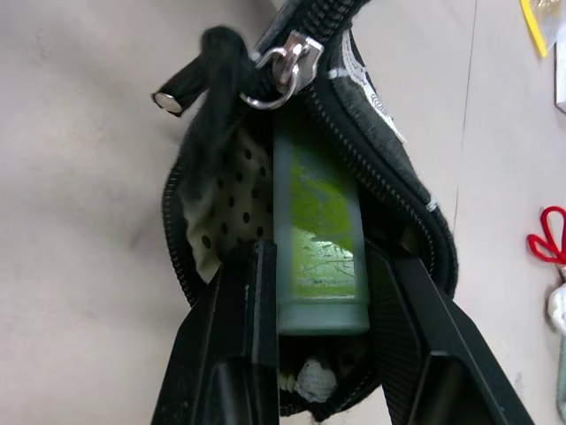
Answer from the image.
Operator: Camera-to-point (145, 31) range (cm)? No need to be exact.
Robot: 15
Operator: What's the depth of point (72, 105) in this frame (cm)? No need to be exact.
Robot: 13
Operator: please estimate depth for the light-green highlighter @ (320, 239)
I need it in cm. No need to be exact.
Robot: 8
